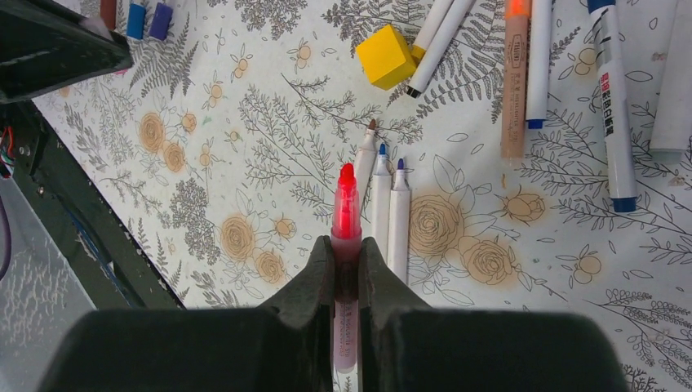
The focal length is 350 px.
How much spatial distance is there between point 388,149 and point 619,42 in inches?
5.19

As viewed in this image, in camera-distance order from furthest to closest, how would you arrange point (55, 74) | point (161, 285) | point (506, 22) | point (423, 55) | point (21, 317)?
point (21, 317)
point (161, 285)
point (55, 74)
point (423, 55)
point (506, 22)

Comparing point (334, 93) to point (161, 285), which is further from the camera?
point (161, 285)

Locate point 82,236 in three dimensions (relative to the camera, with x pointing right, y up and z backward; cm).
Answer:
(-32.4, -4.4, -42.5)

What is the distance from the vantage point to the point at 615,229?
0.182 meters

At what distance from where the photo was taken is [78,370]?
0.102ft

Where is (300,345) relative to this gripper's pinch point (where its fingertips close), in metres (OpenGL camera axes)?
(-0.006, -0.002, 0.101)

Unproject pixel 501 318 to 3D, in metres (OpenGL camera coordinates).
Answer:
(0.015, -0.011, -0.034)

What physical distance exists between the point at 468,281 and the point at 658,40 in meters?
0.156

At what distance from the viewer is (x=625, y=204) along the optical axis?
0.172m

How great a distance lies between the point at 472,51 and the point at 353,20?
8.4 cm

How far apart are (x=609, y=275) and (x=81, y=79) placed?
1.191 feet

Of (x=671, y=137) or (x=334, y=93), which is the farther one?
(x=334, y=93)

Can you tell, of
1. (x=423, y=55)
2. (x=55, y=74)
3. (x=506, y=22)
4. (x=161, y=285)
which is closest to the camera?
(x=506, y=22)

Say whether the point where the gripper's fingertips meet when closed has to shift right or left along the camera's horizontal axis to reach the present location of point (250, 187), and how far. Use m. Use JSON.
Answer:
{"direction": "left", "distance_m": 0.083}

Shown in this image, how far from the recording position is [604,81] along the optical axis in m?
0.172

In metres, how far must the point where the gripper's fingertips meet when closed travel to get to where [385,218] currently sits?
0.086

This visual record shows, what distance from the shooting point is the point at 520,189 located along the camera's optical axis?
20.1cm

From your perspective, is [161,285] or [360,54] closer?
[360,54]

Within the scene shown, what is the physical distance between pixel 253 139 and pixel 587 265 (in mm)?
247

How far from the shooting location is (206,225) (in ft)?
1.071

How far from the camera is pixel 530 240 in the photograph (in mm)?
202

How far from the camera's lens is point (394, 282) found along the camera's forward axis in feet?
0.306

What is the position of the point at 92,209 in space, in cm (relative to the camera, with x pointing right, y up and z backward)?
(-30.5, -1.1, -41.5)

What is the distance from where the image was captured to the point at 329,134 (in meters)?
0.256

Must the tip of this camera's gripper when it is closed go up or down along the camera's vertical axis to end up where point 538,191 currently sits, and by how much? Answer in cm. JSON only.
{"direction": "up", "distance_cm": 2.3}

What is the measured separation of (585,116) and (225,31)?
0.886ft
